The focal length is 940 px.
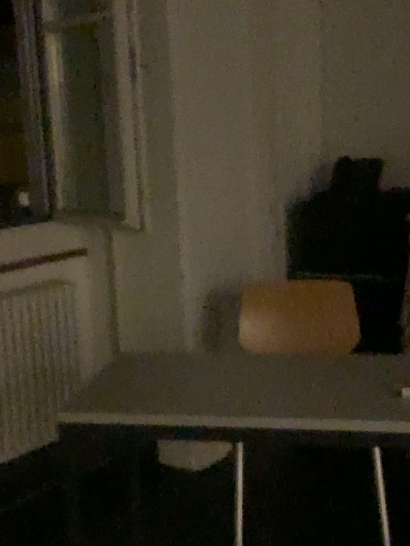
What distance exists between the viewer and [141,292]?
150 inches

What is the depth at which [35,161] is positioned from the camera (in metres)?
3.86

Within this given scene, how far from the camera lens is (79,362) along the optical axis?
12.6ft

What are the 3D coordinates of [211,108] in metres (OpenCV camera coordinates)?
(0.02, -0.67, 3.86)

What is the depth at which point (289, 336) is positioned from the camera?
3.44 m

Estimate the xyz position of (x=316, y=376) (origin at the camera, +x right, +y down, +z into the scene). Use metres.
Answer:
(0.32, 0.30, 2.76)

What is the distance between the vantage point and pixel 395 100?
422 cm

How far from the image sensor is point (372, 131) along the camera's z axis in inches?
170

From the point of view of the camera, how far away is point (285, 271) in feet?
14.0

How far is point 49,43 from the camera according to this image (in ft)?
12.3

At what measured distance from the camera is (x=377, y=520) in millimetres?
3099

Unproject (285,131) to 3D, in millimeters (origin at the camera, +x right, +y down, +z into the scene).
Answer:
(366, -647, 4315)
